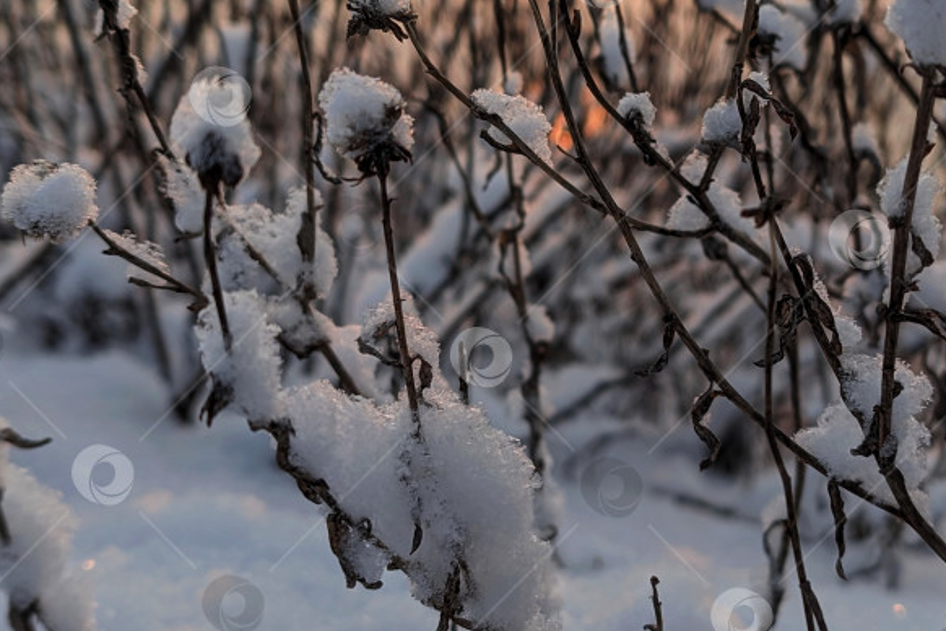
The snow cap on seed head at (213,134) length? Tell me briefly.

It measures roughly 1.0 inches.

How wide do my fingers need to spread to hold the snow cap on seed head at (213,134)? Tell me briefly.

Probably around 0.7 inches.

